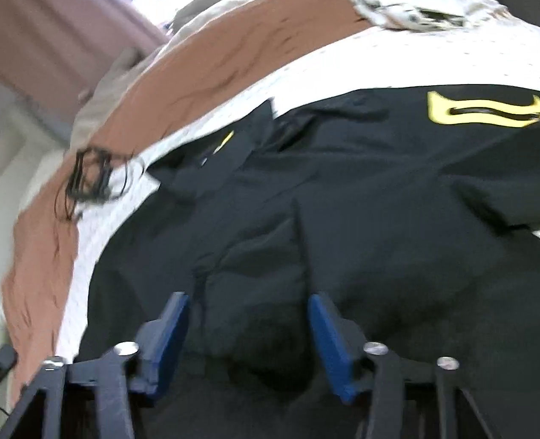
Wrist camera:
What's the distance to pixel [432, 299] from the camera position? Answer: About 14.7 centimeters.
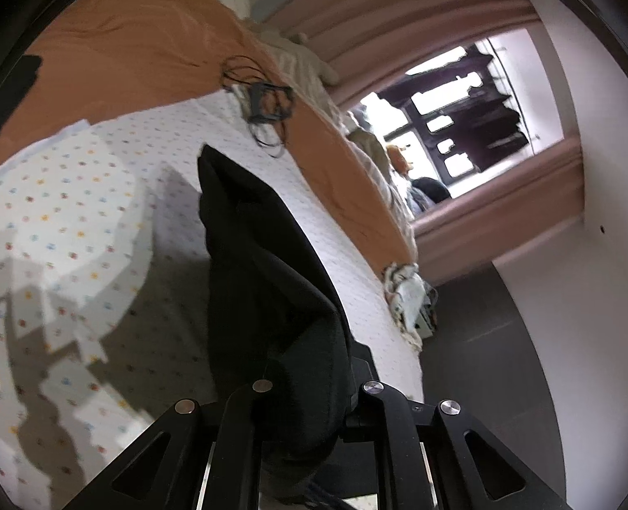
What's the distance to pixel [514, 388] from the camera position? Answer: About 109.9 centimeters.
